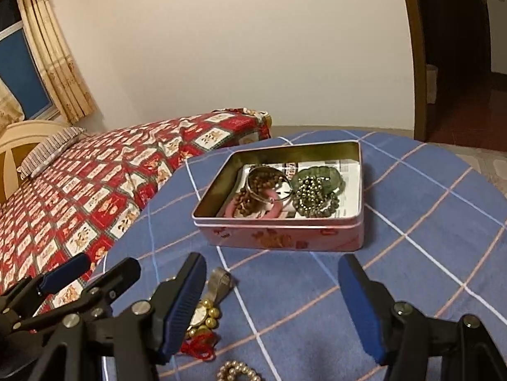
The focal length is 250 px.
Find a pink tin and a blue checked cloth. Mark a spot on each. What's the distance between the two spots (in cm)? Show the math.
Pink tin: at (336, 232), depth ≈ 24.1 cm
Blue checked cloth: at (448, 246), depth ≈ 21.1 cm
Difference across the image ≈ 12.2 cm
Depth difference = 24.1 - 21.1 = 3.0 cm
Straight-line distance = sqrt(difference across the image^2 + depth difference^2) = sqrt(12.2^2 + 3.0^2) = 12.6 cm
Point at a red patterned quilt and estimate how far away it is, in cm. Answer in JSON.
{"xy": [94, 191], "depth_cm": 56.2}
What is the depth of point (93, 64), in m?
1.70
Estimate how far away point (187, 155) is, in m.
0.56
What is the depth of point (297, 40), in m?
1.23
